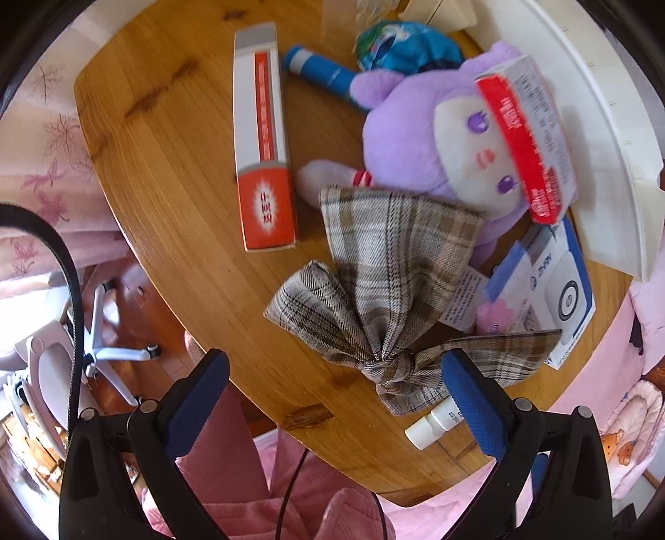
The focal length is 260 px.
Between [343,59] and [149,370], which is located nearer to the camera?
[343,59]

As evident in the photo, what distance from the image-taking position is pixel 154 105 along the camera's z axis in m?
0.134

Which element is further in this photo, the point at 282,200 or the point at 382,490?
the point at 382,490

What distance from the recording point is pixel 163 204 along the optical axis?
153 mm

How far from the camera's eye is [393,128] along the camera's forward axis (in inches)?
4.13

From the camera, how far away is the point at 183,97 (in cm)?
13.7

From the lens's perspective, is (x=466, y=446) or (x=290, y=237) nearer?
(x=290, y=237)

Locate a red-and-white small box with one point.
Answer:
(527, 141)

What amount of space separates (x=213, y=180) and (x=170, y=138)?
57 mm

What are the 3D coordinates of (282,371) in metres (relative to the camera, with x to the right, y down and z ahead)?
(-0.038, 0.070, 0.182)

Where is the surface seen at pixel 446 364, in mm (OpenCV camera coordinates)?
(50, 38, 101)

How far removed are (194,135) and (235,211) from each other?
0.229 ft

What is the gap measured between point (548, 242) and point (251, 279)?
0.748ft

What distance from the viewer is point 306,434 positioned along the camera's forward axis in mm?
195

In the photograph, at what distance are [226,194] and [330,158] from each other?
0.241ft

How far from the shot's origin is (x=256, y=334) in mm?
175

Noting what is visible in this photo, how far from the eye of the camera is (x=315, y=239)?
16.5 centimetres

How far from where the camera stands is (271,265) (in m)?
0.167
